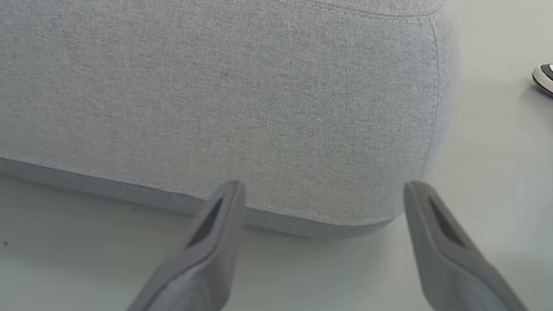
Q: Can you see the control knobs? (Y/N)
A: N.
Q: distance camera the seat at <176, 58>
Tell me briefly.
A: It's roughly 31.6 cm from the lens.
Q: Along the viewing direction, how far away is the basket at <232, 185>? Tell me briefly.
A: I'd need a view that shows the basket, and this one doesn't.
